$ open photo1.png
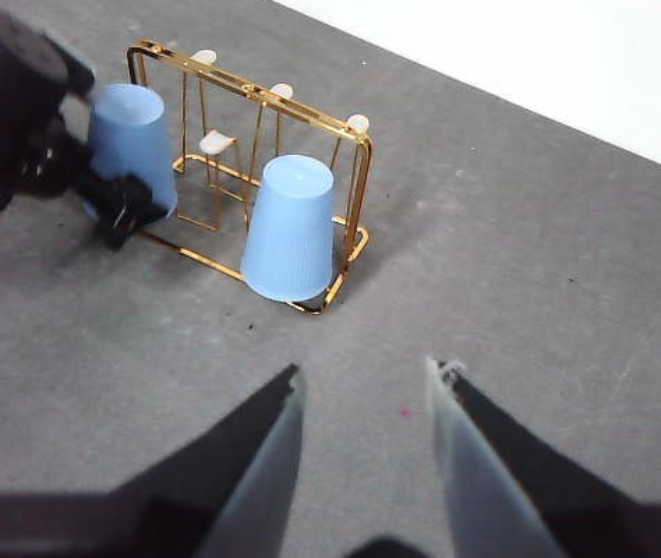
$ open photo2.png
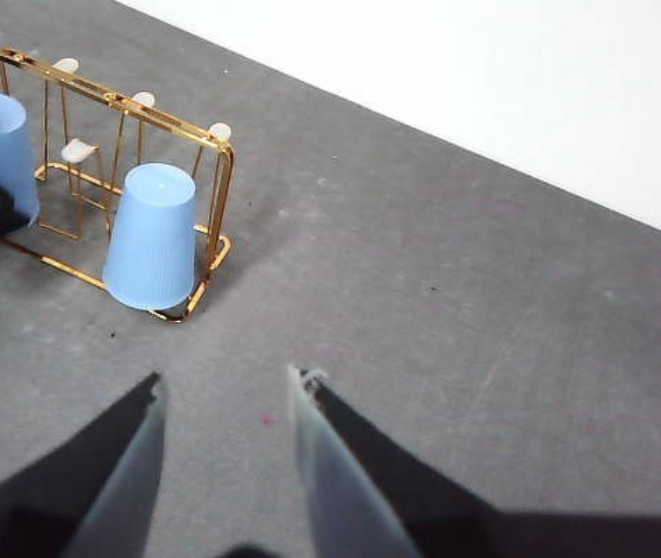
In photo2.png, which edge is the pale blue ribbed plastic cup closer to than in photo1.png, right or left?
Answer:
left
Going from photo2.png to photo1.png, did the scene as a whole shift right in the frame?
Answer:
yes
